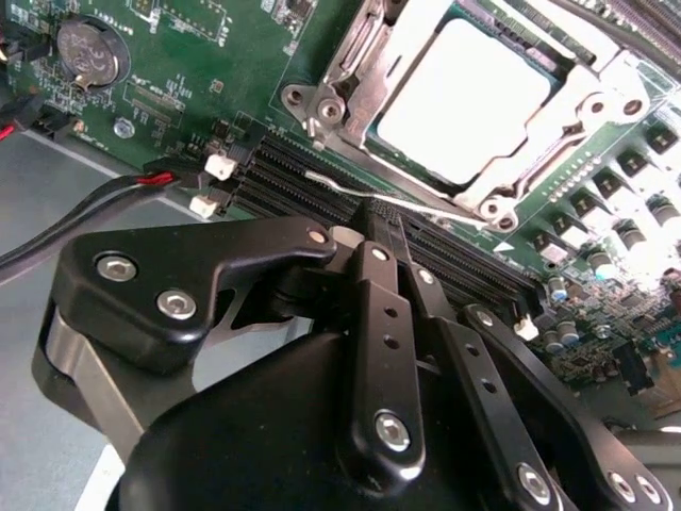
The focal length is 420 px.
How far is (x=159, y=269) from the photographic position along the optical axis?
78mm

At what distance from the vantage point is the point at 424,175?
0.155 m

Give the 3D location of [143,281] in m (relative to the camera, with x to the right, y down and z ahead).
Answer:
(-0.035, 0.005, 0.074)

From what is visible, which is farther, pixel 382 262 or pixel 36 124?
pixel 36 124

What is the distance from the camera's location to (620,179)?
14.9cm

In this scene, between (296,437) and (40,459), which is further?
(40,459)

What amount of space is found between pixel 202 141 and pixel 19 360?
0.093 m

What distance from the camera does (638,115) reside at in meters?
0.132

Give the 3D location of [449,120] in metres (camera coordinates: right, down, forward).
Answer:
(0.035, -0.042, 0.135)

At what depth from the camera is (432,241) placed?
0.175 meters

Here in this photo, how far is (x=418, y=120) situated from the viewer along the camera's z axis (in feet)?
0.446

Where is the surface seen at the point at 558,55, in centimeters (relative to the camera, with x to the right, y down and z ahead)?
(6.5, -5.8, 12.3)

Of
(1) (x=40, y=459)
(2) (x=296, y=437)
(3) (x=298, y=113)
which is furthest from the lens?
(3) (x=298, y=113)

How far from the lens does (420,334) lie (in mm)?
105

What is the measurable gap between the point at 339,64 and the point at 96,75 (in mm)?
84

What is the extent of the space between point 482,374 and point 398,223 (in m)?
0.075

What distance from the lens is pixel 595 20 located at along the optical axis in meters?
0.118

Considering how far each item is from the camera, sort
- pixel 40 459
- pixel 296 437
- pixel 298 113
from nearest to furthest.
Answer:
pixel 296 437
pixel 40 459
pixel 298 113

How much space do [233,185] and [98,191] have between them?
0.045 meters

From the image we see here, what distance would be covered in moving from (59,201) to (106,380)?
4.46 inches

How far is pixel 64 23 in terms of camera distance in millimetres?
132

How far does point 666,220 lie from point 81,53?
0.690 feet

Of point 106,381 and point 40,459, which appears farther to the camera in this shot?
point 40,459
